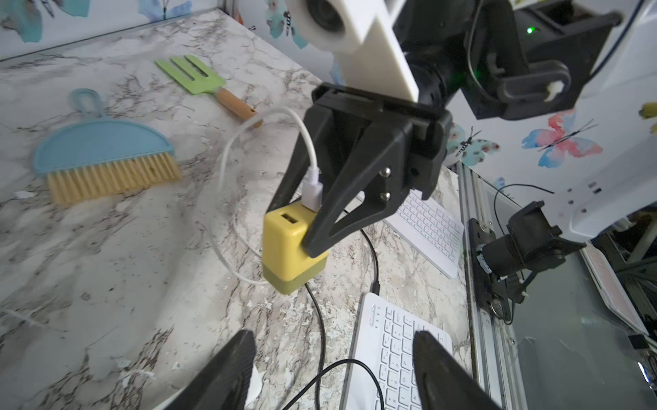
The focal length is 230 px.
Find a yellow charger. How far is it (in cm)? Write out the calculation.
Location: (291, 268)
Edges: (277, 209), (303, 284)
Span in pixels = √((303 − 277)² + (284 − 209)²) = 79 px
Actual span ≈ 4.5 cm
Depth = focal length × actual span / span in pixels = 230 × 4.5 / 79 = 13.1 cm
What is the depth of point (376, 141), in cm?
12.0
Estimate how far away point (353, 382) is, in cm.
25.7
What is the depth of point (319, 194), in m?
0.128
